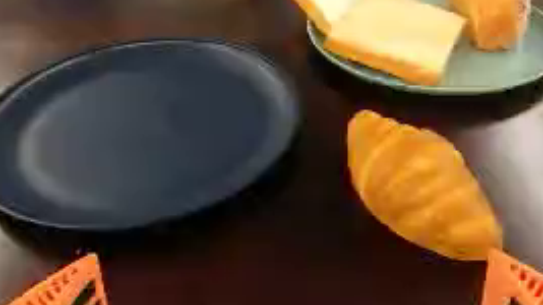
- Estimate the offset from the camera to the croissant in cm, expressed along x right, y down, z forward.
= (7.1, 0.6, 29.6)
